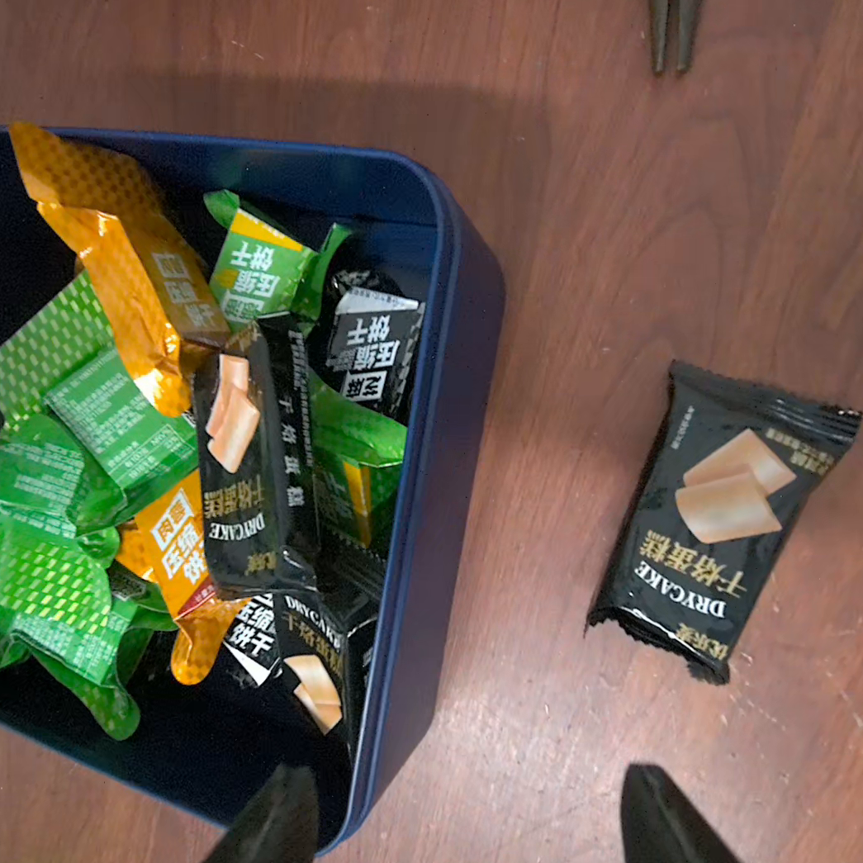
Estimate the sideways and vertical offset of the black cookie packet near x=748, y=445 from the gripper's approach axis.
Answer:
The in-plane displacement from the gripper axis to the black cookie packet near x=748, y=445 amounts to 7.9 centimetres to the right and 2.6 centimetres up.
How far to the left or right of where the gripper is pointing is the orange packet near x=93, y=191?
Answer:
11.9 centimetres to the left, roughly.
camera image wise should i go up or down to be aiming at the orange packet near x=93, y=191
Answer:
Shift up, then it points at the orange packet near x=93, y=191.
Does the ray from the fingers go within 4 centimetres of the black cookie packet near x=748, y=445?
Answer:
No.
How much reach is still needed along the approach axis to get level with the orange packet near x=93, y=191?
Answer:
12.7 centimetres ahead.
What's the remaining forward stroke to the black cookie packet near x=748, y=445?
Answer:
Approx. 9.1 centimetres.
